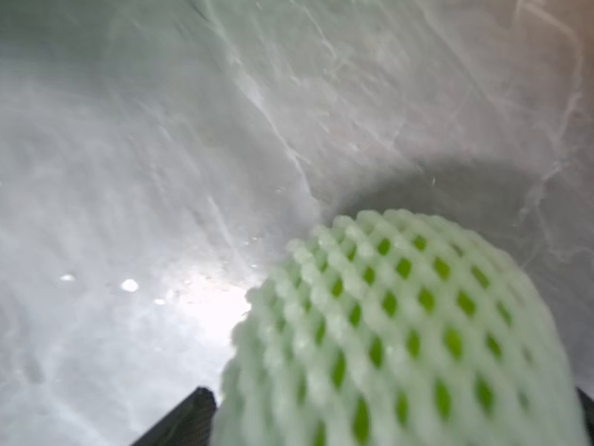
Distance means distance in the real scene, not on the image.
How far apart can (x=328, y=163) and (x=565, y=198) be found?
0.082 meters

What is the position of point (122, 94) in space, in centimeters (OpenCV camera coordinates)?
(-5.6, -4.0, 13.0)

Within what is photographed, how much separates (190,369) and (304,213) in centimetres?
6.6

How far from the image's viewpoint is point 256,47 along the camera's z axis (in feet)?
0.387

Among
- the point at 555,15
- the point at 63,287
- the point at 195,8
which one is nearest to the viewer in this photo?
the point at 555,15

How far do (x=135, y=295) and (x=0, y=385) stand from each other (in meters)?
0.058

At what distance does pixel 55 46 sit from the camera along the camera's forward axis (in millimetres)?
133

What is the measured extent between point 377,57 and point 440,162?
39mm

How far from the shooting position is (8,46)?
0.449 ft

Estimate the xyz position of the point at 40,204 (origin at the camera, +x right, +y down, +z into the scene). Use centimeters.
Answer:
(-8.4, -0.6, 14.1)

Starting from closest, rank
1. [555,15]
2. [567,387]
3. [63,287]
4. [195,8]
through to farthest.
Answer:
1. [567,387]
2. [555,15]
3. [195,8]
4. [63,287]

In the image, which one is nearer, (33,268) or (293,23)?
(293,23)

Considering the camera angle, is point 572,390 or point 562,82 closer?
point 572,390

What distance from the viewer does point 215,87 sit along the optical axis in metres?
0.122

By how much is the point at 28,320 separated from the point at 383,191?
13.1 cm

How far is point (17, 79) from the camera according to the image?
13.8 cm

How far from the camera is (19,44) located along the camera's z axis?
0.136 m

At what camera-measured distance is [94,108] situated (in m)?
0.133

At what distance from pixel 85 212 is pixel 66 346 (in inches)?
1.78

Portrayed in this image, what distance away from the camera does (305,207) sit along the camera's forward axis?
0.120m

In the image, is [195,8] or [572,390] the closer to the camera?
[572,390]

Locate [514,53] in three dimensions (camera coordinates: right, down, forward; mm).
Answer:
(71, -52, 98)

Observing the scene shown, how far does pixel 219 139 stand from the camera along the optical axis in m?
0.124
